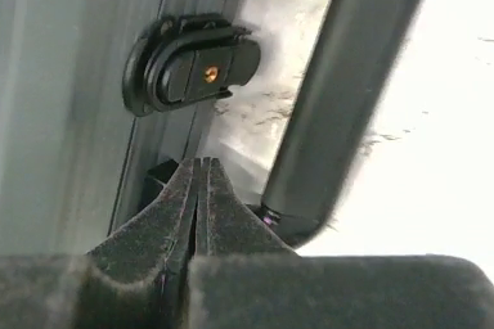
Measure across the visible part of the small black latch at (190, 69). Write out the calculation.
True size ~ 2.8 cm
Endpoints: (180, 17), (197, 101)
Size in the image = sqrt((197 - 180)**2 + (101 - 17)**2) = 86 px
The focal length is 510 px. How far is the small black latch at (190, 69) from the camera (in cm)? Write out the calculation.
Distance from the camera = focal length * true size / size in the image = 510 * 2.8 / 86 = 16.6 cm
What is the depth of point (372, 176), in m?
0.19
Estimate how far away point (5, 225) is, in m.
0.15
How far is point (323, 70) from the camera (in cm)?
16.8
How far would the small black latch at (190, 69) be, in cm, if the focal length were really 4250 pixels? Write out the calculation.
Distance from the camera = focal length * true size / size in the image = 4250 * 2.8 / 86 = 138.4 cm
